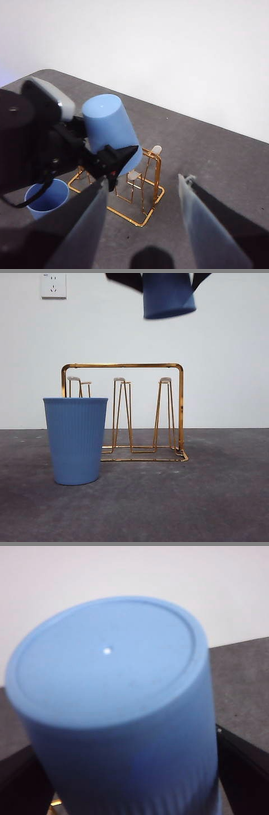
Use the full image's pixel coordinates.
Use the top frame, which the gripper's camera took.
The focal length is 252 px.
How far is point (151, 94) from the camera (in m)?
0.97
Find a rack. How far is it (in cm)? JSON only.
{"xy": [158, 179], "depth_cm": 55.1}
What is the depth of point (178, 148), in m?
0.79
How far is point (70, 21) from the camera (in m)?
0.93
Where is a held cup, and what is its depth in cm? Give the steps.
Location: (107, 132)
Edges: (90, 143), (132, 125)
Apparent span = sqrt((132 - 90)^2 + (143 - 125)^2) = 46 px
Real span ≈ 6.2 cm
Distance from the camera = focal length * real span / apparent span = 252 * 6.2 / 46 = 34.0 cm
